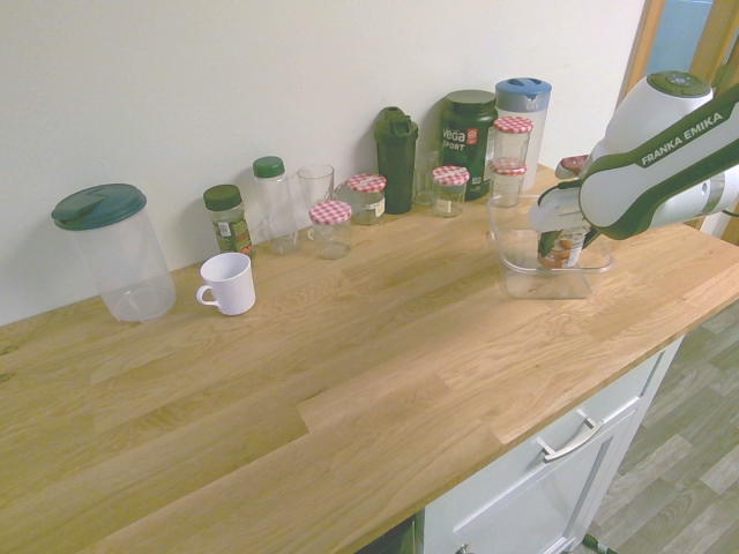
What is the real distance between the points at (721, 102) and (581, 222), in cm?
33.0
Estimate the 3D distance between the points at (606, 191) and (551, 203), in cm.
15.8
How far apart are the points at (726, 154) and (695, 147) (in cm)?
2.7
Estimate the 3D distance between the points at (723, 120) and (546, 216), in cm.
29.3
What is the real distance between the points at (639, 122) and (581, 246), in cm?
30.0
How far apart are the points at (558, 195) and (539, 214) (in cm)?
3.9
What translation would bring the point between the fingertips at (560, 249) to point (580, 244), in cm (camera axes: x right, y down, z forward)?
3.2, -1.0, -0.7
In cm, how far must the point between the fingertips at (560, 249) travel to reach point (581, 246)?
3.5
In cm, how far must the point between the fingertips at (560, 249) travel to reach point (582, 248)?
3.6
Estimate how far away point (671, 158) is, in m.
0.44
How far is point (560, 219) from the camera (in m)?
0.69
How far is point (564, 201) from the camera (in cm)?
65.3
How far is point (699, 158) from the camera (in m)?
0.41
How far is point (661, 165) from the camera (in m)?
0.45
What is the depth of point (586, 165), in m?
0.65
